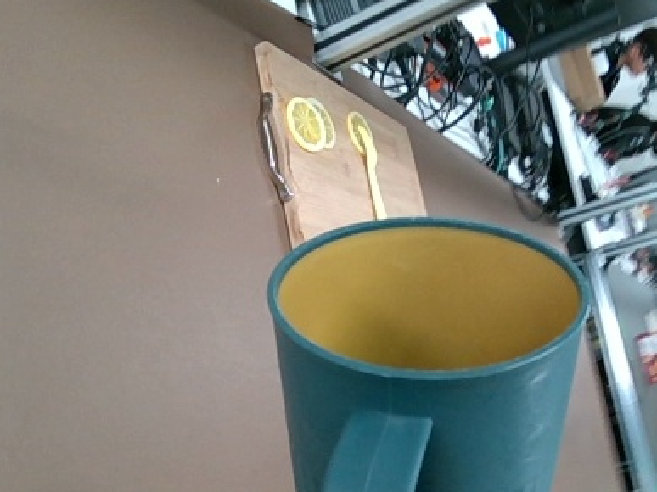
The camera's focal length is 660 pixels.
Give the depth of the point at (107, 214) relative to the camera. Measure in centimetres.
48.7 cm or so.
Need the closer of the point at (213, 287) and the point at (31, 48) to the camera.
I'd say the point at (31, 48).
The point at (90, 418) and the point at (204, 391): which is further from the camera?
The point at (204, 391) is the more distant one.
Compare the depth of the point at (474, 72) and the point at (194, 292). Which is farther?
It's the point at (474, 72).
